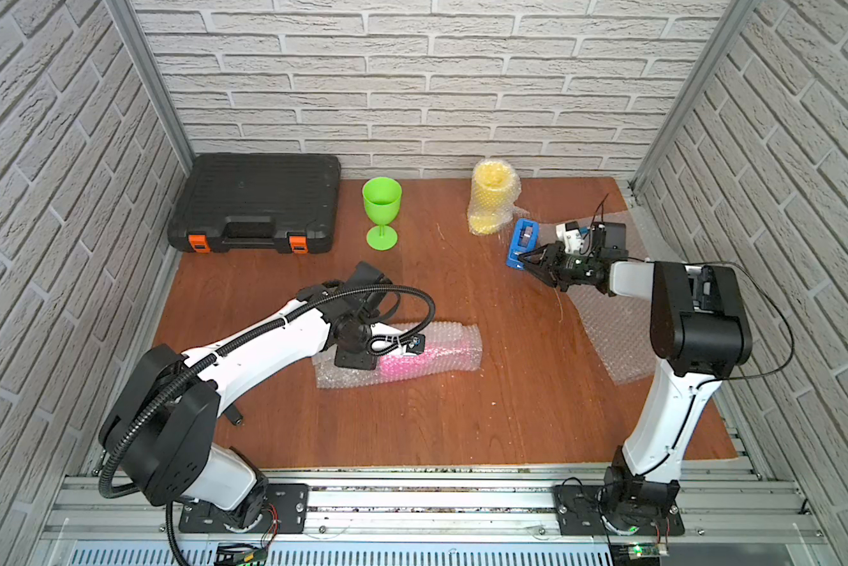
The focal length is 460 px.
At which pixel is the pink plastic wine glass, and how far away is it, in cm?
(434, 357), 82.8 cm
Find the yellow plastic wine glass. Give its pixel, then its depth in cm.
(492, 179), 105.3 cm
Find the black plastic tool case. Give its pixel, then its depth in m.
(236, 200), 1.105 m
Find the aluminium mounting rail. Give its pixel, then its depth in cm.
(377, 519), 74.9 cm
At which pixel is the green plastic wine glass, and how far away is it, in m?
(381, 196), 1.033 m
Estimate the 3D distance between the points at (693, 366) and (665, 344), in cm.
4.5
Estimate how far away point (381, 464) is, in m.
0.803
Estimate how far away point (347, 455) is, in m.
0.810
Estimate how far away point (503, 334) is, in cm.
95.8
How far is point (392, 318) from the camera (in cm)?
74.5
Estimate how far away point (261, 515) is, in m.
0.734
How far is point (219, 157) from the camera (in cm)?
118.5
